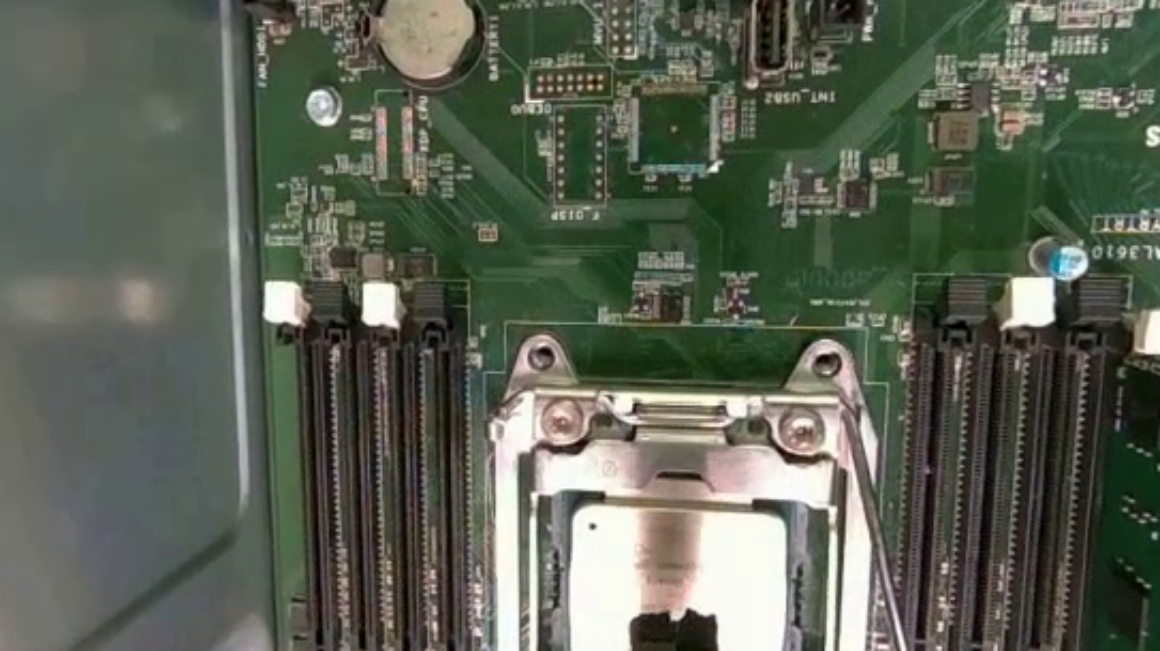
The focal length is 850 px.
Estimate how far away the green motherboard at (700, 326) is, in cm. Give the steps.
True size ≈ 15.5 cm
Endpoints: (270, 326), (1133, 326)
Size in the image = 1133 − 270 = 863 px
Depth = focal length × true size ÷ size in the image = 850 × 15.5 ÷ 863 = 15.3 cm
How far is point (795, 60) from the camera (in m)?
0.157
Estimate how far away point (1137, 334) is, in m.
0.137
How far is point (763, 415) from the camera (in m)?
0.162
